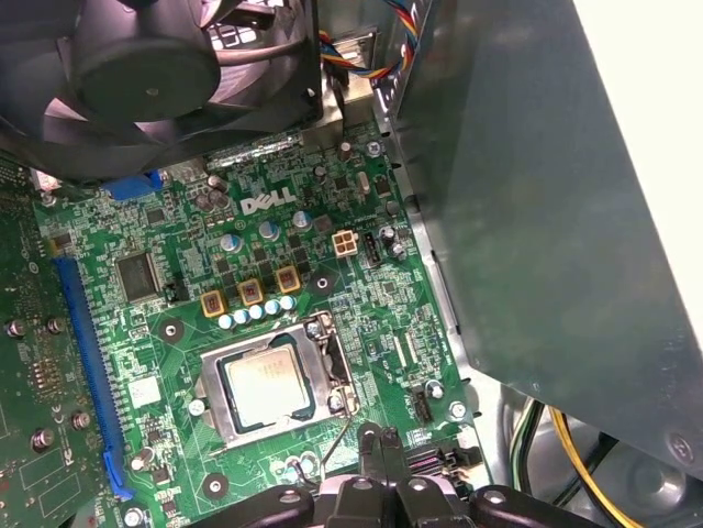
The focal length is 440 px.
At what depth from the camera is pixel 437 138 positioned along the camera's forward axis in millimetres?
164

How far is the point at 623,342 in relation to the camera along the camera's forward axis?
0.293 ft

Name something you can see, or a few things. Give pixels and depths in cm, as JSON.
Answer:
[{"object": "motherboard", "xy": [363, 309], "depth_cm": 20.8}, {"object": "cpu", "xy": [267, 386], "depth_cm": 19.7}]

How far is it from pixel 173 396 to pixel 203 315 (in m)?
0.040

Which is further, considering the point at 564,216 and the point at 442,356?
the point at 442,356

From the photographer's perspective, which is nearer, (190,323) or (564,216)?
(564,216)

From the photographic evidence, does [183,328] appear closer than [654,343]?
No

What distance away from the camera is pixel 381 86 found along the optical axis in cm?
21.7

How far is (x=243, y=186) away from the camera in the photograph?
21.1 cm

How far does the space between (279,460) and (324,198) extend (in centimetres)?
12.6

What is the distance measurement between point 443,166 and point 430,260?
6.2 cm

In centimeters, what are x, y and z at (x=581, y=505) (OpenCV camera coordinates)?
(11.5, 11.8, 21.4)

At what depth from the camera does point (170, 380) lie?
0.665 feet

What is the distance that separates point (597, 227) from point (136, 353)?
0.644 feet

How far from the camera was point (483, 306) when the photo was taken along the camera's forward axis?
172mm

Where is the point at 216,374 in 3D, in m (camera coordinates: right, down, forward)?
(-0.062, 0.049, 0.200)

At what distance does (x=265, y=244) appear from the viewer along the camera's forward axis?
0.687 ft

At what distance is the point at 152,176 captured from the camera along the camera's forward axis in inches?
8.03
